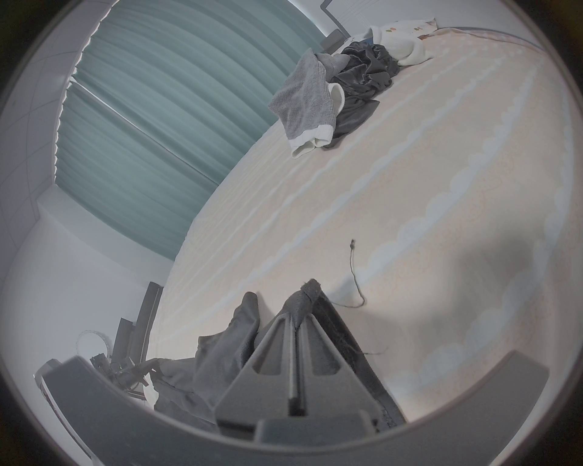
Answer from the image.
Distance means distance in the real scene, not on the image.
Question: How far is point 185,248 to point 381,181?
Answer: About 105.6 centimetres.

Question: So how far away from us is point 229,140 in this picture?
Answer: About 125.1 centimetres.

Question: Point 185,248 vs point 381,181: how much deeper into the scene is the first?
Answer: About 73.3 centimetres.

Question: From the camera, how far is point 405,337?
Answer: About 6.8 centimetres.

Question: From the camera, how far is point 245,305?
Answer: About 17.2 centimetres.

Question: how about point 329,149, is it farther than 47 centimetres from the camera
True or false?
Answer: False.

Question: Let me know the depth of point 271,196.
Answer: About 29.0 centimetres.

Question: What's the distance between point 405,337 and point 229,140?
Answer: About 161.2 centimetres.

